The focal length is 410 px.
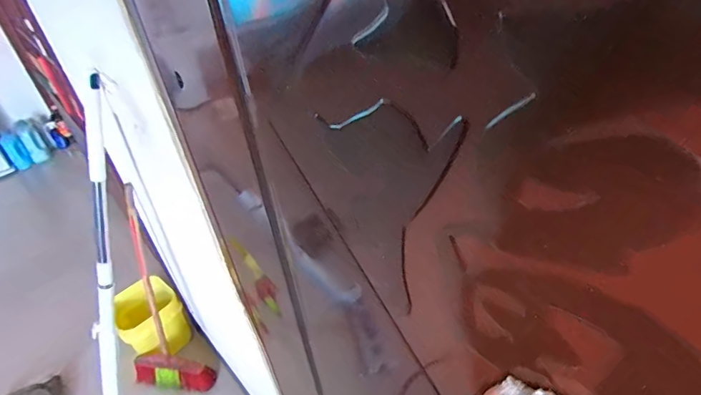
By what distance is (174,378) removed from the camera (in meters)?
1.681

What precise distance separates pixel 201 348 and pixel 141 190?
29.87 inches

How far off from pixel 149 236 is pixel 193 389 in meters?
0.667

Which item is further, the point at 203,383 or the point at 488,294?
the point at 203,383

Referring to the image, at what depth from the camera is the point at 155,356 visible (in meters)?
1.678

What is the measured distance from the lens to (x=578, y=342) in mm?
198

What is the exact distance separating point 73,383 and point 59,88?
1.271m

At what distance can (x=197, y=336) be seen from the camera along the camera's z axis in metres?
1.716

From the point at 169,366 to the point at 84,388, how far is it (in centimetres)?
37.0

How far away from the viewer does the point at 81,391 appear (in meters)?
1.682

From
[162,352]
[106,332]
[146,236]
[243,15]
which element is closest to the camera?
[243,15]

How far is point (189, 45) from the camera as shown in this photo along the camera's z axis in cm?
69.2

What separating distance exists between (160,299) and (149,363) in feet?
0.867

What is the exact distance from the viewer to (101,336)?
0.984m

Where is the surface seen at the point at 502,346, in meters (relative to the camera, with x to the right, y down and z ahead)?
(0.086, 0.084, 0.233)

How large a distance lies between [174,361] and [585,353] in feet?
5.970

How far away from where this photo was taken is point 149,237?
1.542 m

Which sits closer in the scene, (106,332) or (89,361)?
(106,332)

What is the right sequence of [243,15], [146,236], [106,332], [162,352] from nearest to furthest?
[243,15] → [106,332] → [146,236] → [162,352]

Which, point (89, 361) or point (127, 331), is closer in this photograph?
point (127, 331)

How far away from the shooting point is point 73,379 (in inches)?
66.66

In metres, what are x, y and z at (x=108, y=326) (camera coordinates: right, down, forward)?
(-0.587, 0.313, 1.001)

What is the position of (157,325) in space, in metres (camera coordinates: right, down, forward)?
(-0.775, 0.513, 1.660)
